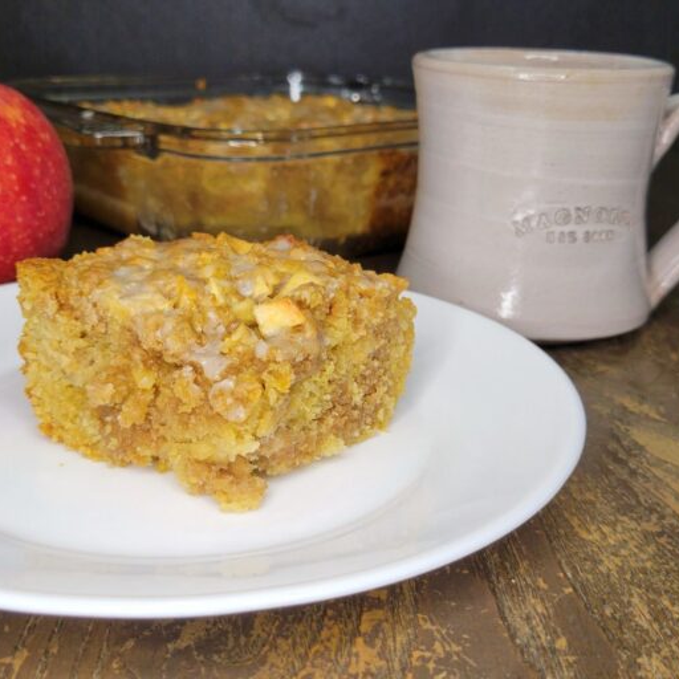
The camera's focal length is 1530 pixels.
For this image, determine the depth of the cream colored ceramic mug at (561, 186). Tell me briefly. Depth: 51.5 cm.
Give the depth of the mug rim at (543, 62) relative to the camera. Tell me briefly. Roughly 55.1 cm.
How far away does pixel (224, 218) sit from the point where this was shot? Tell me briefly. The camera is 58.2 cm from pixel (224, 218).
